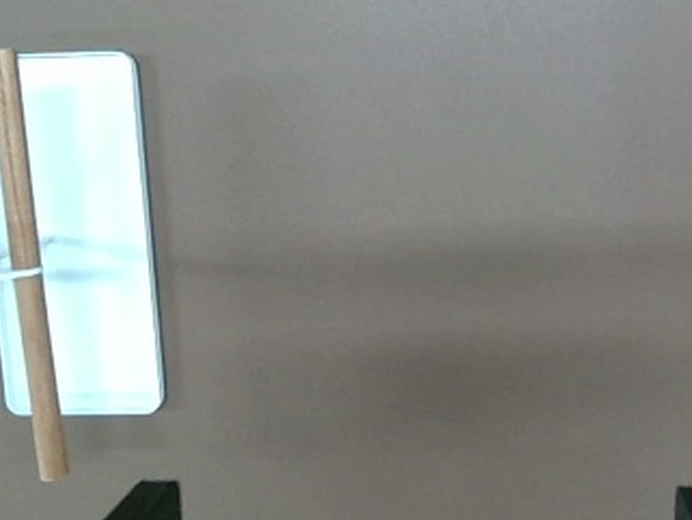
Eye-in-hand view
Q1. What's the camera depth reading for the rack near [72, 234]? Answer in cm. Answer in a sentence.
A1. By my estimate, the rack near [72, 234] is 57.5 centimeters from the camera.

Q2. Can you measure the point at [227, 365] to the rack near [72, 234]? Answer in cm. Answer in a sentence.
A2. Between the point at [227, 365] and the rack near [72, 234], the distance is 13.1 centimeters.

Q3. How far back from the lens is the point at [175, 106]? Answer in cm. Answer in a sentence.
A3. The point at [175, 106] appears at a camera distance of 55.1 centimeters.

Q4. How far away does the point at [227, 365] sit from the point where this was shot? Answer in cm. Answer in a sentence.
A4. The point at [227, 365] has a depth from the camera of 58.5 centimeters.

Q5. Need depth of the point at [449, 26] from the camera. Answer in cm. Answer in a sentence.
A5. The point at [449, 26] sits 50.6 centimeters from the camera.

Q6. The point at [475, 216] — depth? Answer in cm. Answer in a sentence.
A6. The distance from the camera to the point at [475, 216] is 53.0 centimeters.

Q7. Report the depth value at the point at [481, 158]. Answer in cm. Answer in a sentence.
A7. The range from the camera to the point at [481, 158] is 52.1 centimeters.

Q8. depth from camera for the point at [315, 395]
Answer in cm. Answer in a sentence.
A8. The point at [315, 395] is at a depth of 57.8 centimeters.

